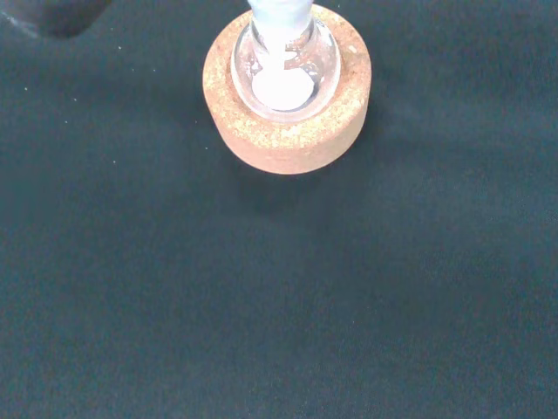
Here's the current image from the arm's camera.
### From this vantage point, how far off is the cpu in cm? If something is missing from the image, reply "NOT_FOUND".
NOT_FOUND

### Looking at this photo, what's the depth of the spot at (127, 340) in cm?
24

